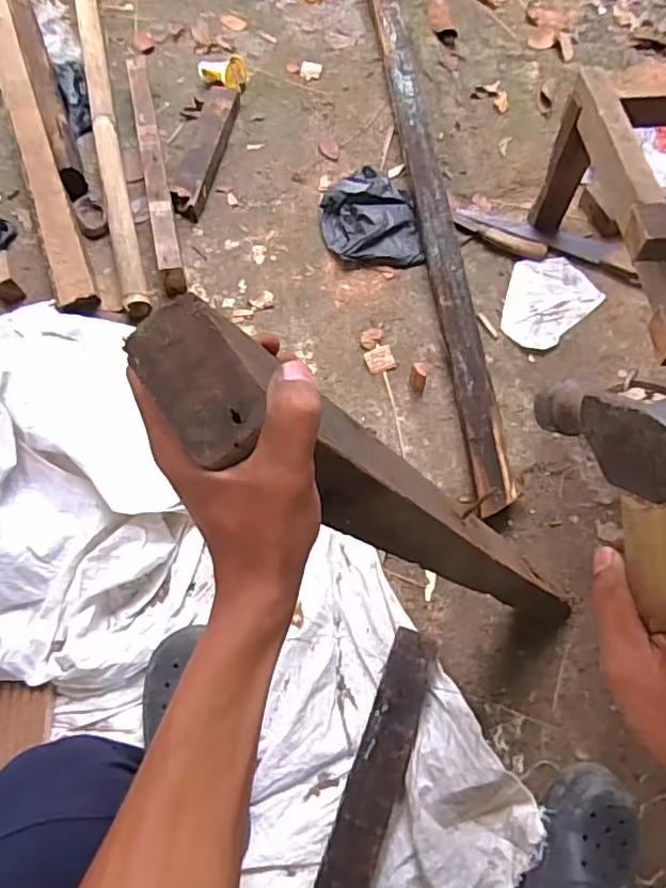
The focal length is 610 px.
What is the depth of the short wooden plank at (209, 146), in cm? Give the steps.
Endpoints: (226, 88), (179, 214)
True span ≈ 27.9 cm
Span in pixels = √((226 − 179)² + (214 − 88)²) = 134 px
Distance from the camera = focal length × true span ÷ span in pixels = 610 × 27.9 ÷ 134 = 127.0 cm
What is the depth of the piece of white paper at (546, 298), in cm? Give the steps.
Endpoints: (505, 336), (575, 266)
True span ≈ 17.9 cm
Span in pixels = √((575 − 505)² + (336 − 266)²) = 99 px
Distance from the camera = focal length × true span ÷ span in pixels = 610 × 17.9 ÷ 99 = 110.3 cm
